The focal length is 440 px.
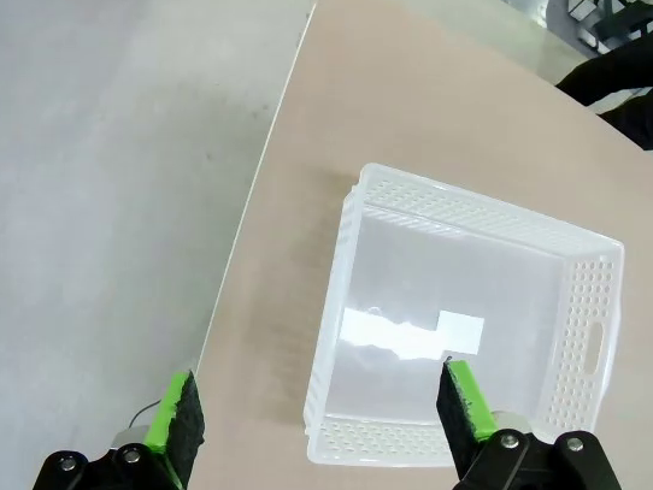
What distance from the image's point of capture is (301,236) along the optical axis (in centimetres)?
38.6

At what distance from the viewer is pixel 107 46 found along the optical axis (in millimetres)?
1070

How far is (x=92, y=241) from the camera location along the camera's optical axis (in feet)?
3.277

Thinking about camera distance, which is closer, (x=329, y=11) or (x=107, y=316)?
(x=329, y=11)

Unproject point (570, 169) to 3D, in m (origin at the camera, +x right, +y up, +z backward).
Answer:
(0.335, 0.103, -0.530)

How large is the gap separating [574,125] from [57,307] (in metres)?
1.155

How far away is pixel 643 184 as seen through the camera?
0.605m

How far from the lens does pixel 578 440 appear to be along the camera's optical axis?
0.291 feet

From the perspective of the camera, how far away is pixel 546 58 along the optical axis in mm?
1687

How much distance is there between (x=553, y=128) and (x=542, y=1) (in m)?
1.714

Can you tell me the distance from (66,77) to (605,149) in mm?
1289

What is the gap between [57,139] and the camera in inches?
39.24

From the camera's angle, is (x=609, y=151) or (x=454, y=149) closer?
(x=454, y=149)

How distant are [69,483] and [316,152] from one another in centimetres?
35.6

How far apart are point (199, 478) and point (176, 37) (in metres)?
1.200

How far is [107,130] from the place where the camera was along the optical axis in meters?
1.048

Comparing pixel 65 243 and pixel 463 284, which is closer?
pixel 463 284

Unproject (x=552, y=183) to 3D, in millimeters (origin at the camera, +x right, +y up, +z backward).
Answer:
(293, 79, -512)

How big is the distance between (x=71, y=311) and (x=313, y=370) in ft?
2.869

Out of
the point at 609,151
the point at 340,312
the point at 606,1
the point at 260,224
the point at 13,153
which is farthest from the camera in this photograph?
the point at 606,1

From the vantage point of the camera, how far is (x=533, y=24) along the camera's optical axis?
5.543 feet

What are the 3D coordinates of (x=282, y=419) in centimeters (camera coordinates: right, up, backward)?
(-3.7, -15.5, -36.5)

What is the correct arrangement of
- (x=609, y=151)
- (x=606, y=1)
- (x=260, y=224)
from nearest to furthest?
(x=260, y=224) < (x=609, y=151) < (x=606, y=1)
